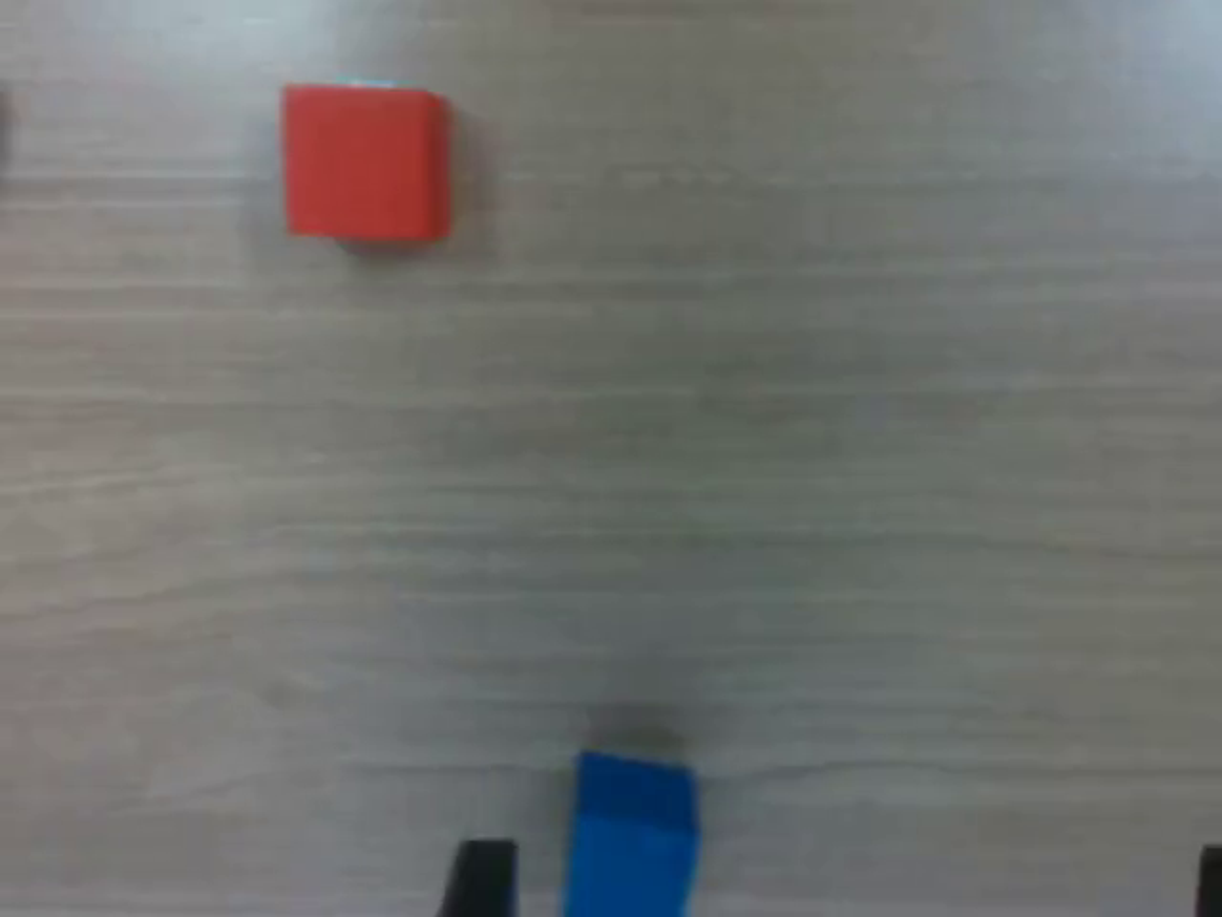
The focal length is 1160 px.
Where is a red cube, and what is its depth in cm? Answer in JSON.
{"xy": [367, 161], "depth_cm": 20.5}
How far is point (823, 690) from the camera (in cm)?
25.5
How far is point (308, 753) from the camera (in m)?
0.261
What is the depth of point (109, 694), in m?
0.259
